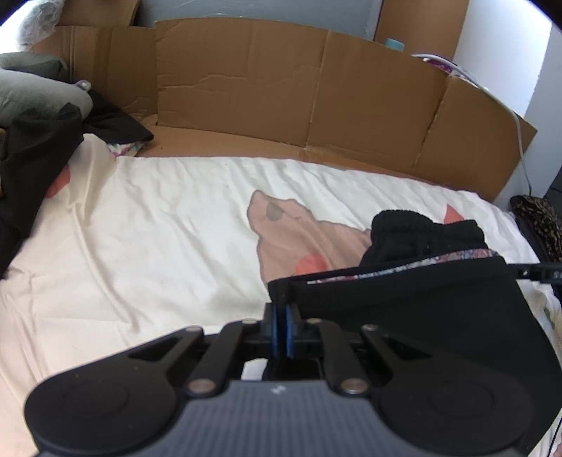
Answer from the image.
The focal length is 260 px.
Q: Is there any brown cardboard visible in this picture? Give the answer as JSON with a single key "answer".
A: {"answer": "yes"}
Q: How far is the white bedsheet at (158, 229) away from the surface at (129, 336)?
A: ~11.1 centimetres
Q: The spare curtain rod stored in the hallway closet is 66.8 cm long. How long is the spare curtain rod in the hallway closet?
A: The spare curtain rod is 66.8 cm long.
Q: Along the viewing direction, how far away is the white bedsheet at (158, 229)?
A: ~23.1 centimetres
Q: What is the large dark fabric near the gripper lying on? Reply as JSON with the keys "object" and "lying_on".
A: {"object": "black cloth", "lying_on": "white sheet"}
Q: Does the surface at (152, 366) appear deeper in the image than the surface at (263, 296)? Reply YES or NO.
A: NO
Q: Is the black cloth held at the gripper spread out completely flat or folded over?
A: The black cloth is folded over.
